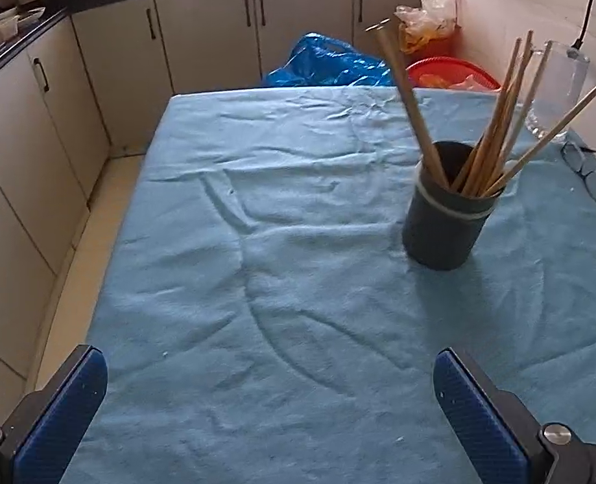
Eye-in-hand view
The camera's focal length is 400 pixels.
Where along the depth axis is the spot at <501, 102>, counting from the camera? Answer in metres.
Around 0.311 metres
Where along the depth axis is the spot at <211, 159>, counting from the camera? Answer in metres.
Around 0.492 metres
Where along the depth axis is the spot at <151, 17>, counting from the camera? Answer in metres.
Around 1.247 metres
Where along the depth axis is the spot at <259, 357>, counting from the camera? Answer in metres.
Around 0.315 metres
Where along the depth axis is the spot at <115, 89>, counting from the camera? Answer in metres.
Around 1.453 metres
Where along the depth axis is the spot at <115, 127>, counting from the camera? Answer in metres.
Around 1.600 metres
